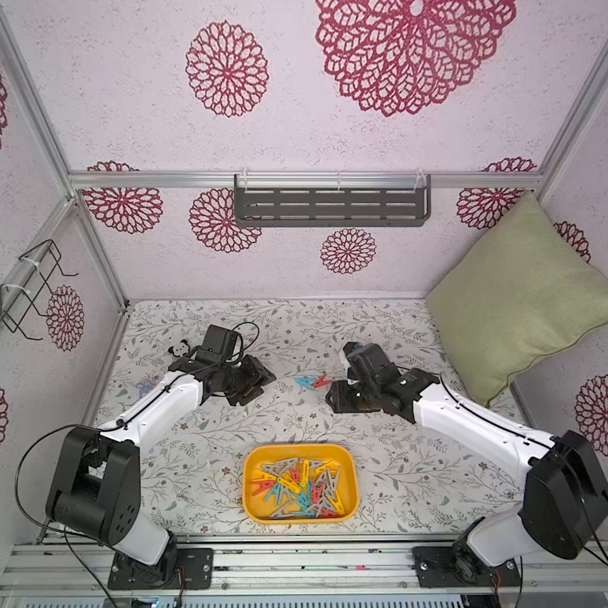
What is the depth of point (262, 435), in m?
0.942
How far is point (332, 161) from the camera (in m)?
0.937
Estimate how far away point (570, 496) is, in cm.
43.0
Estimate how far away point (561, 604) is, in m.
0.722
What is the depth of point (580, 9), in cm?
72.2
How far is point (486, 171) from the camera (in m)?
0.963
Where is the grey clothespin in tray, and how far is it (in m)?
(282, 514), 0.812 m
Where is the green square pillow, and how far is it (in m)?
(520, 299), 0.870 m
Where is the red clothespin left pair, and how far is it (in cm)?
(264, 485), 84.7 cm
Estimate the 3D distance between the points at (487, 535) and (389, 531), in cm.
24.2
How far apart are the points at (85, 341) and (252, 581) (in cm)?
75.5
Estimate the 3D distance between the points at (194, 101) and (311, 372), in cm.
72.6
